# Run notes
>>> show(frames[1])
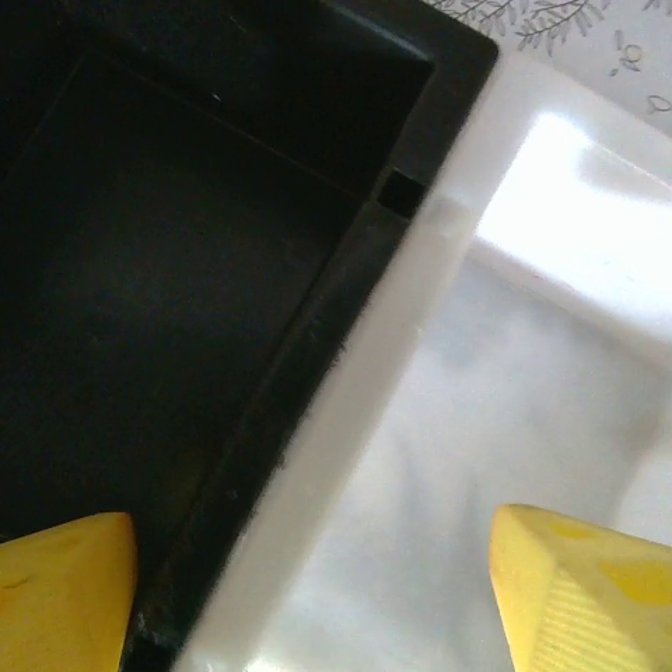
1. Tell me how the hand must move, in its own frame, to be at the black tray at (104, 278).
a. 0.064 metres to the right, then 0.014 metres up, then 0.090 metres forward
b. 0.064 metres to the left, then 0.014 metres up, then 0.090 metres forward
b
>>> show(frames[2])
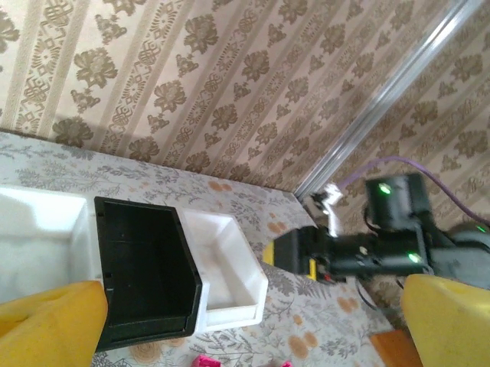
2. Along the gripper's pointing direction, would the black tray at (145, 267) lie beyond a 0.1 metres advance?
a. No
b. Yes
b
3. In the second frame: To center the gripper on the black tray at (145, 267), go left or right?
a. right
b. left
b
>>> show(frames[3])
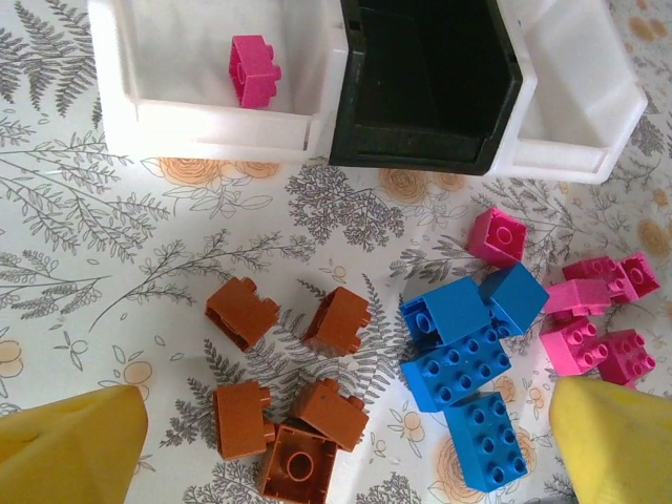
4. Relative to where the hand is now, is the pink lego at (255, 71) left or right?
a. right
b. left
b
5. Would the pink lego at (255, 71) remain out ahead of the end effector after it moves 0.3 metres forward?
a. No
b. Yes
a
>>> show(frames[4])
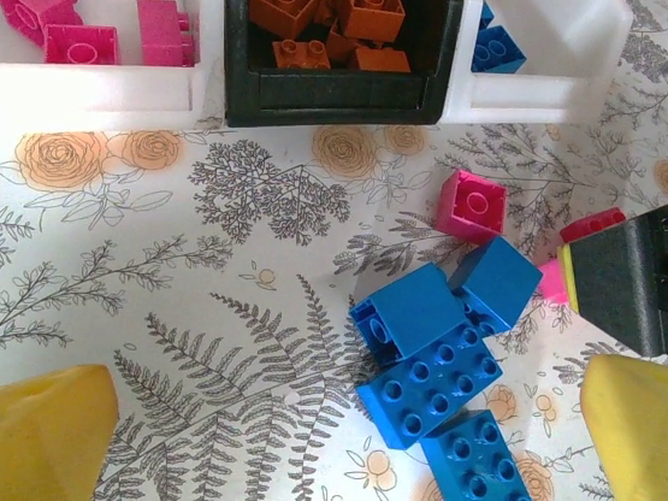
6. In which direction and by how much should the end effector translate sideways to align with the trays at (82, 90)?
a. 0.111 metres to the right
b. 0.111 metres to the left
b
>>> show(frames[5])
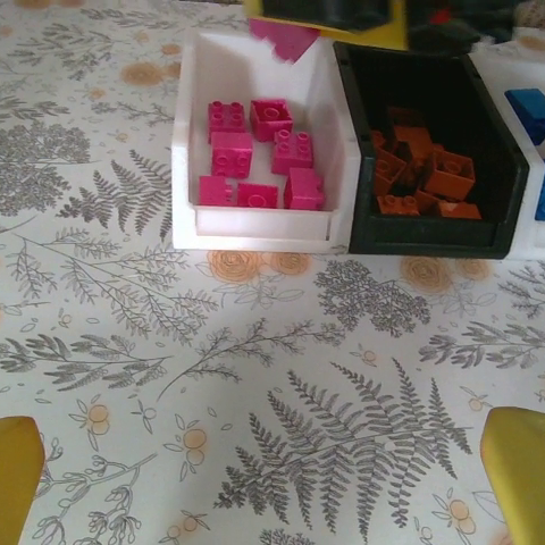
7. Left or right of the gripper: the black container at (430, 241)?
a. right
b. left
a
